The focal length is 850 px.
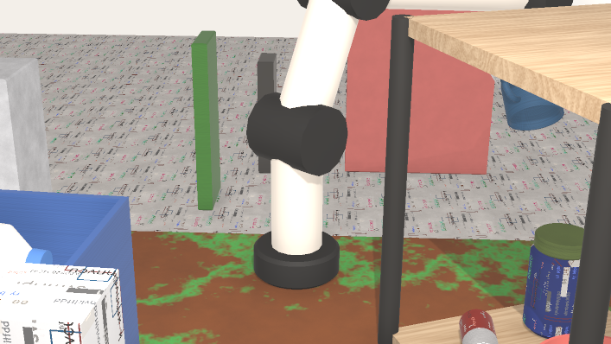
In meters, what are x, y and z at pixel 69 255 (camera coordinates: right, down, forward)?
(-0.223, 0.079, 0.798)

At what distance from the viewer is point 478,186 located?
292.2 cm

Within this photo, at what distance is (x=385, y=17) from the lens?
2833 mm

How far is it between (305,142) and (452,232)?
174.9 cm

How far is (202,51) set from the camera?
252.2 centimetres

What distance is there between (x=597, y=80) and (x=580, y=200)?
94.06 inches

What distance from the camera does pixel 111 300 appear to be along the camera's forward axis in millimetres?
531

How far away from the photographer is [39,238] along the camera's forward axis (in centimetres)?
79.5

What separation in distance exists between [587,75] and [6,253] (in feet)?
1.60

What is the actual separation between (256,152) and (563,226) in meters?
0.34

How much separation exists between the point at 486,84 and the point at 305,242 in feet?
6.80

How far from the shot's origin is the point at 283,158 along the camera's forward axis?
917 millimetres

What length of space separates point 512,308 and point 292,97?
325mm

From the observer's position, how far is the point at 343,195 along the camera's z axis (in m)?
2.83

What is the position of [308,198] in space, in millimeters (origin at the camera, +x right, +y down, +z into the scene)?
(4, 29, 943)

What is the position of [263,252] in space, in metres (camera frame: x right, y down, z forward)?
(-0.049, 0.093, 0.970)

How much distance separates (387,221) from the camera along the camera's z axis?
804mm

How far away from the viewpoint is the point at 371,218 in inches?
105.00
